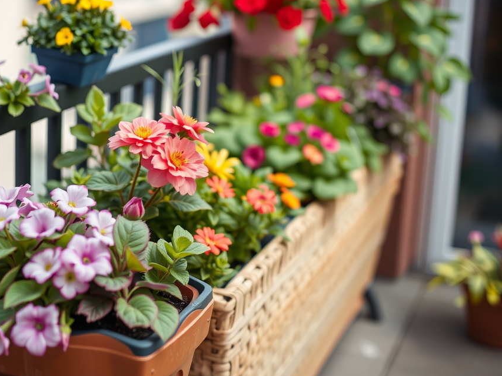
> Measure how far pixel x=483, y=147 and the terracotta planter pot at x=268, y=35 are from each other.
3.0 feet
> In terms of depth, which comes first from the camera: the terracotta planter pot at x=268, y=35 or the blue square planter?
the blue square planter
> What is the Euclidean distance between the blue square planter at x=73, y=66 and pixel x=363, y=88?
3.1 feet
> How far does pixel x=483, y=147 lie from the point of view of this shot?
9.9 feet
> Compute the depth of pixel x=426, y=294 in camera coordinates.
9.4 feet
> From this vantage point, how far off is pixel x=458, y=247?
10.1 feet
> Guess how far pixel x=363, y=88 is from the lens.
8.3 feet
